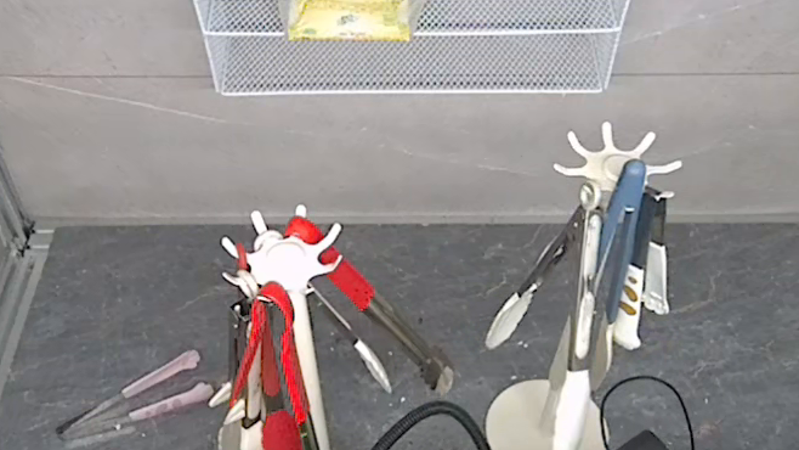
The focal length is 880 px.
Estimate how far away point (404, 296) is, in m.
1.154
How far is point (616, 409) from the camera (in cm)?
104.4
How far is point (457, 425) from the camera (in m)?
0.706
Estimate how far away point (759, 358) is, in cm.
109.4
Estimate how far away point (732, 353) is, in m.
1.097
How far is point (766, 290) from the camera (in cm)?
116.5
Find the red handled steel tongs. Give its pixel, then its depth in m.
(429, 365), 0.853 m
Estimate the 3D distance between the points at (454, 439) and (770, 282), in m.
0.492
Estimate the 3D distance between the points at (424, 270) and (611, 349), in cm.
41.8
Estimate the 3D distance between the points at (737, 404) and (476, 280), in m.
0.355
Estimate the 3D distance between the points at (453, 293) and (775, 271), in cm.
43.3
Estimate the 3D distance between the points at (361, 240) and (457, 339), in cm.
21.2
